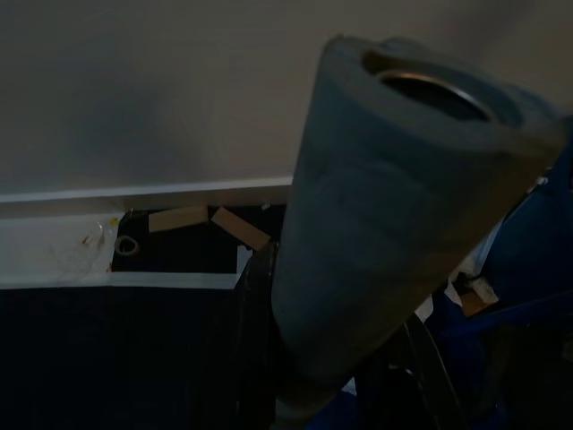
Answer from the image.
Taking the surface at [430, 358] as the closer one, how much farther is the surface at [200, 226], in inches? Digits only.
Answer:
24.6
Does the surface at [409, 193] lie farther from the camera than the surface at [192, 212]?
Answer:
no
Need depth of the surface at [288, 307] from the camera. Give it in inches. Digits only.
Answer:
2.4
